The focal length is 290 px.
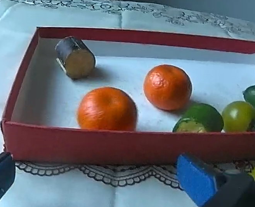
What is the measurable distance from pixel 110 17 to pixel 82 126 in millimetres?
329

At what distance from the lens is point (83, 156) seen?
0.620 ft

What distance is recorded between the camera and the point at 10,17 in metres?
0.430

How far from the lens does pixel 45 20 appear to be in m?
0.434

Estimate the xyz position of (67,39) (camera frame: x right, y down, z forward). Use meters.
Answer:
(-0.062, -0.067, 0.292)

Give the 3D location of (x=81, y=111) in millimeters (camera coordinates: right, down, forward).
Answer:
(-31, 5, 197)

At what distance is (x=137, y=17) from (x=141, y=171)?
0.369m

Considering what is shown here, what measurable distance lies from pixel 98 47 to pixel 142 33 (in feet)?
0.186

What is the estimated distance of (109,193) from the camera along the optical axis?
0.179 m

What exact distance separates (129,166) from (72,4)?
16.85 inches

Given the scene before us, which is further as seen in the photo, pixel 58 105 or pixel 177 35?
pixel 177 35

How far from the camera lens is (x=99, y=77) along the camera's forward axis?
0.978 feet

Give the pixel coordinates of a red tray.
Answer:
(167, 143)

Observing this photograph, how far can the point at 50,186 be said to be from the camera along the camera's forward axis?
17.5cm

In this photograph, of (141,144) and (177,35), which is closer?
(141,144)

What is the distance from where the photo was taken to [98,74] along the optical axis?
0.999ft

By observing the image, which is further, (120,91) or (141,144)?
(120,91)

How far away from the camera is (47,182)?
17.8 cm
